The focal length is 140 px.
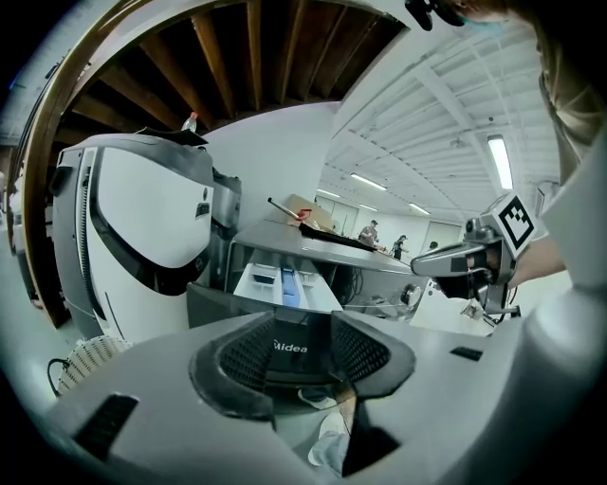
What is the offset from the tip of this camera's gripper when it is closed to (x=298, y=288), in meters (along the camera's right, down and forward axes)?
(-0.018, 0.027, 0.133)

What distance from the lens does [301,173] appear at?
1554 millimetres

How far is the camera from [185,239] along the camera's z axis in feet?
1.309

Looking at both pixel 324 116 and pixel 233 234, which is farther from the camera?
pixel 324 116

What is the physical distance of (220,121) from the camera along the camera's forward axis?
3.626 ft

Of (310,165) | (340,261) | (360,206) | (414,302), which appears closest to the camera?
(340,261)

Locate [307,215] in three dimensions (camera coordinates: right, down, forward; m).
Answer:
(0.028, -0.212, 1.115)

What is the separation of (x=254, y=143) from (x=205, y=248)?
130.2 centimetres

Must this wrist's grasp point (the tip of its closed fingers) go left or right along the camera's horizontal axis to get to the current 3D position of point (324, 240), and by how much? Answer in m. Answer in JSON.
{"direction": "right", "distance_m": 0.073}

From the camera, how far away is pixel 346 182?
4.148 m

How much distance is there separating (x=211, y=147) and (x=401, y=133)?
2583mm

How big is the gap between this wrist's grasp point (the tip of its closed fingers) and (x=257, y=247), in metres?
0.176

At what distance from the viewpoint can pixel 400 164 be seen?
2.401 m

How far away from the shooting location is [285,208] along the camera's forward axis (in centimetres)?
103.8

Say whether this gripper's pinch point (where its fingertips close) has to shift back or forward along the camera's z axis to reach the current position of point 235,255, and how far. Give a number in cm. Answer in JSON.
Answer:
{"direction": "forward", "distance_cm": 13.9}

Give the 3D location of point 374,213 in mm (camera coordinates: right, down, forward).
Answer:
(2754, -1137, 5266)

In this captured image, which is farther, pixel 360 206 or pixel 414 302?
pixel 360 206

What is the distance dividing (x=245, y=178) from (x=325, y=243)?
53.99 inches

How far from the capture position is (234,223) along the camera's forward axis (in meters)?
1.142

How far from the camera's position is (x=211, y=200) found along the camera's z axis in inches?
23.14

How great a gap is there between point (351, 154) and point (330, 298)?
333.3cm

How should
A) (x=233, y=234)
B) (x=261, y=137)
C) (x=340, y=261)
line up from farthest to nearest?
(x=261, y=137)
(x=233, y=234)
(x=340, y=261)

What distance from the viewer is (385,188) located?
3731 millimetres

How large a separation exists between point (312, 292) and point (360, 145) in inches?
115.48

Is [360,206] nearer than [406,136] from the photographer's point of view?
No

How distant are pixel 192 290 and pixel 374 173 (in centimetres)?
408.3

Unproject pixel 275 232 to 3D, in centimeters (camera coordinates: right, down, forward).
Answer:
(-8.7, -3.0, 42.9)
